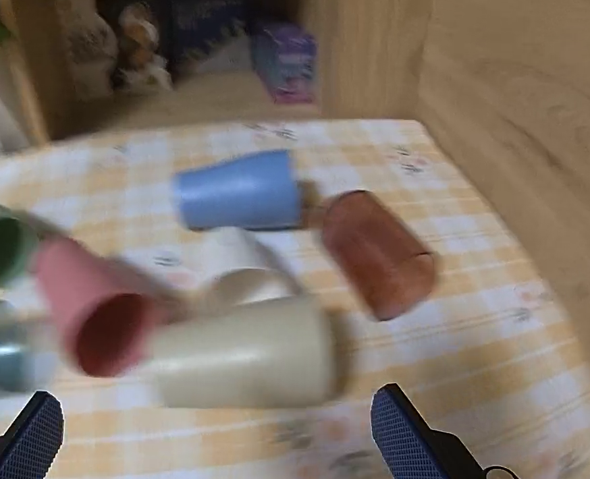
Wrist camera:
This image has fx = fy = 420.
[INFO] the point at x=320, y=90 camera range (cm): 63.5
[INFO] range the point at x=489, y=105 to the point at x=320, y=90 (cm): 28.2
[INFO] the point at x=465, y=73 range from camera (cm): 47.1
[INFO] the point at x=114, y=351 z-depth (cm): 27.4
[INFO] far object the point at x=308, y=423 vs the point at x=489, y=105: point at x=489, y=105
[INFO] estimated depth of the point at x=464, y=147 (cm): 50.7
